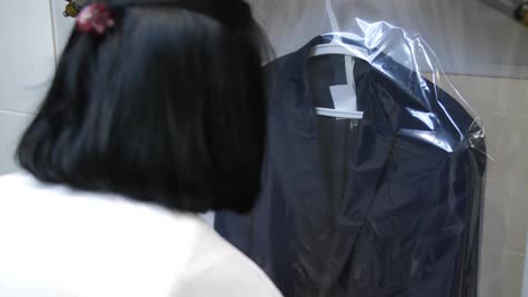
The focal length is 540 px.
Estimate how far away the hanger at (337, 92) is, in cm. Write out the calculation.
Edge pixels: (338, 40), (338, 119)
Real span ≈ 11.7 cm
Span in pixels = 119 - 40 = 79 px
Depth = focal length · real span / span in pixels = 540 · 11.7 / 79 = 80.0 cm
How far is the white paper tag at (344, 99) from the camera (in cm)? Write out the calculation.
Edge pixels: (331, 97), (356, 97)
Real span ≈ 3.8 cm
Span in pixels = 356 - 331 = 25 px
Depth = focal length · real span / span in pixels = 540 · 3.8 / 25 = 82.1 cm
